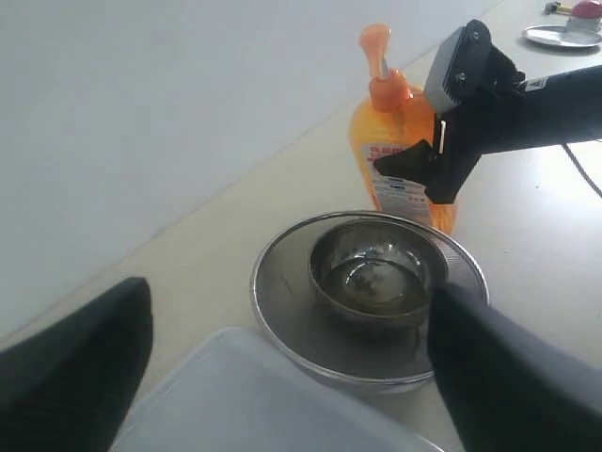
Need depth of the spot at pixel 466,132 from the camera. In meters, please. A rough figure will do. Roughly 0.39 m.
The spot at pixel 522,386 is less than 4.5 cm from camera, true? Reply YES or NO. NO.
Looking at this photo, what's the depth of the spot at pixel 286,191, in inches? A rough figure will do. Roughly 28 in.
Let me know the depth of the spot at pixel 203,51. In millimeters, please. Roughly 586 mm.
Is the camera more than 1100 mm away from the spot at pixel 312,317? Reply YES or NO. NO.
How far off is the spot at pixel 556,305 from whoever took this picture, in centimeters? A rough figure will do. Roughly 50 cm.
